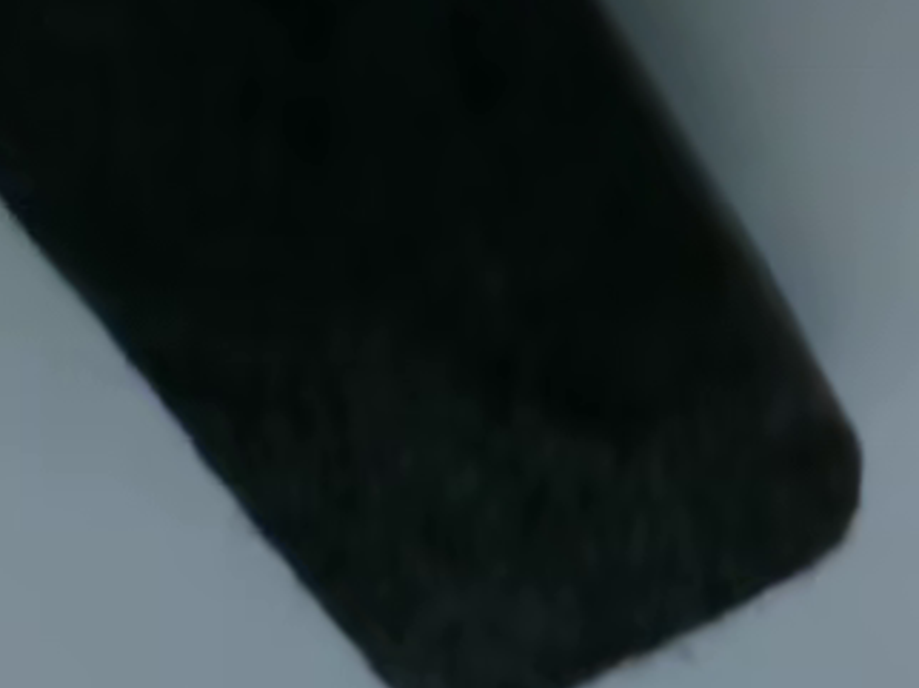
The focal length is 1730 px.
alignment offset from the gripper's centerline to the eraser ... 1.3 cm left, then 2.7 cm up
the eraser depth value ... 13.8 cm
